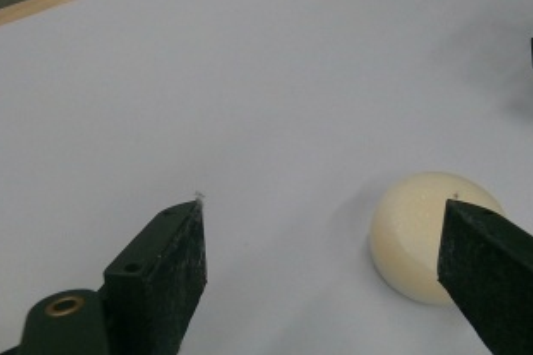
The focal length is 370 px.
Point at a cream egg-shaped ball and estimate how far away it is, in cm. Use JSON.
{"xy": [407, 225], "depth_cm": 17.6}
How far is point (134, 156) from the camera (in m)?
0.241
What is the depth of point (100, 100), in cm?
27.1
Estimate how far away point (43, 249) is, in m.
0.202
